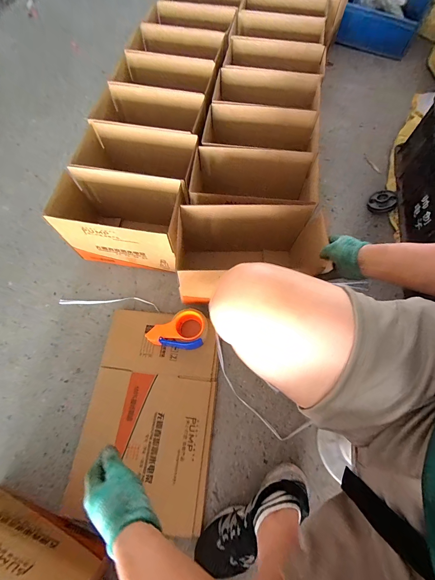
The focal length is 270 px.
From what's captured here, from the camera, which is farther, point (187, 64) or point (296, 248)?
point (187, 64)

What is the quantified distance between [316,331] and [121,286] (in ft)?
2.230

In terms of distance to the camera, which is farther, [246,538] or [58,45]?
[58,45]

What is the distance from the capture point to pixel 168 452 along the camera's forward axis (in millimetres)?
649

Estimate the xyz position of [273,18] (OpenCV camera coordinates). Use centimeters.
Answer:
(20.3, -98.4, 96.7)

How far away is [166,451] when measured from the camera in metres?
0.650

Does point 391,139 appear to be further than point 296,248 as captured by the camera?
Yes

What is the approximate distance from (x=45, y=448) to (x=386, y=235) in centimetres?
117.6

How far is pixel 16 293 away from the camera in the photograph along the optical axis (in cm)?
84.4

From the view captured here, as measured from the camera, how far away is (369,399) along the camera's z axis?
0.328 meters

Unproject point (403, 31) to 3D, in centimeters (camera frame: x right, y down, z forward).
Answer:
(82.0, -114.0, 117.6)

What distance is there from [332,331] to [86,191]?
32.02 inches

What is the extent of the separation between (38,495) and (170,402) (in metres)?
0.365

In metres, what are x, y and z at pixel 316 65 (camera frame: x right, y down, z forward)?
(0.365, -0.829, 0.983)

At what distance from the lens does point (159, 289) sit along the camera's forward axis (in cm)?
83.2

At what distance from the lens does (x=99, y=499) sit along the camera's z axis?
0.349 meters

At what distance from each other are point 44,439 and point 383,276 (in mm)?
881

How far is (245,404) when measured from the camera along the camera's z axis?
69.9 cm

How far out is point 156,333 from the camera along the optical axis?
702 millimetres

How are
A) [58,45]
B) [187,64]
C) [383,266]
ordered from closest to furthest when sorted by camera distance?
[383,266] → [187,64] → [58,45]

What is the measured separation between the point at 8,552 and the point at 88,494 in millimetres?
287

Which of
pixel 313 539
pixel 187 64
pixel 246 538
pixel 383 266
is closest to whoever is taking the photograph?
pixel 313 539

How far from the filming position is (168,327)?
709 mm
